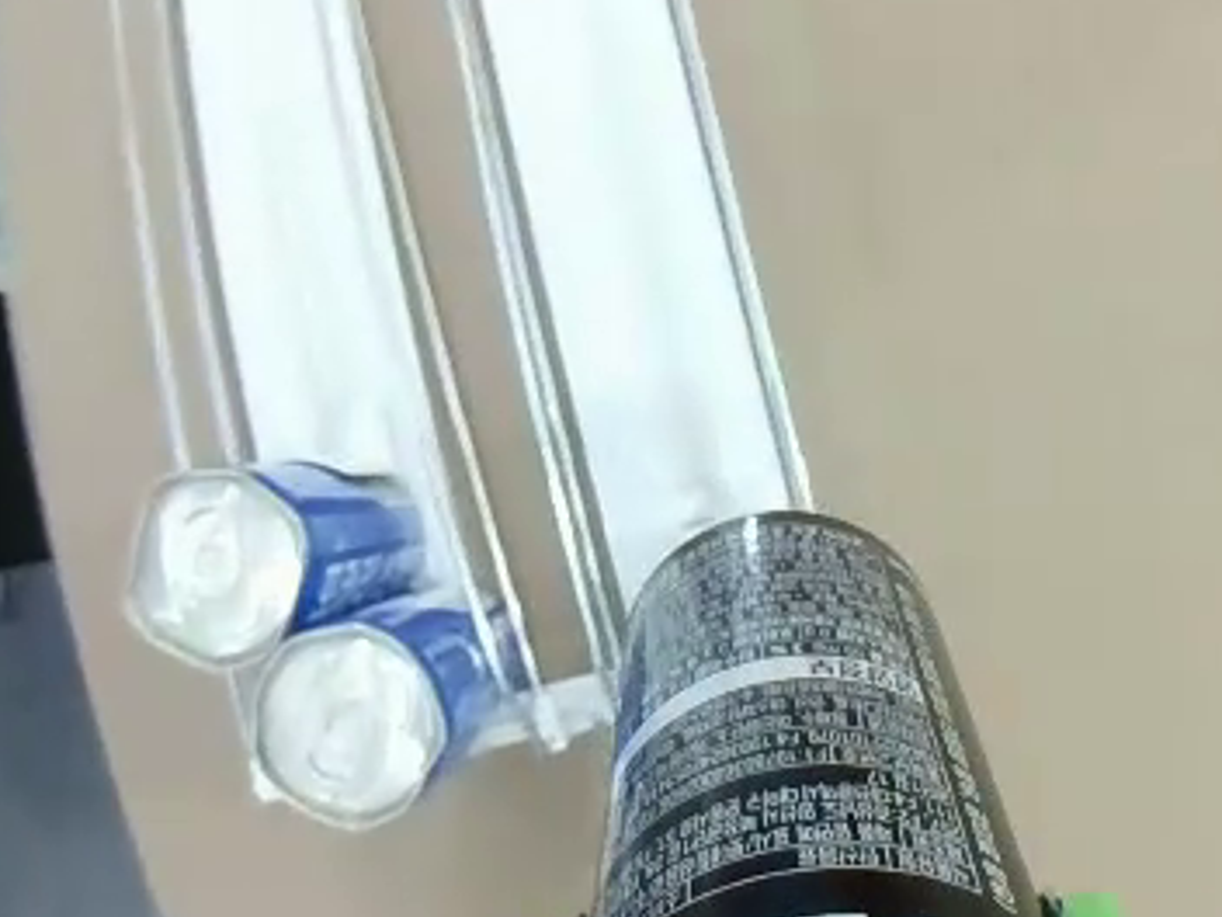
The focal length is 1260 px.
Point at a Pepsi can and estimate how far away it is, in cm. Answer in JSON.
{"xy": [373, 699], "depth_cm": 30.2}
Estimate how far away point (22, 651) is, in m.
1.323
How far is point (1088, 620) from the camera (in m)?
0.453
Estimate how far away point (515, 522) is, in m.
0.437
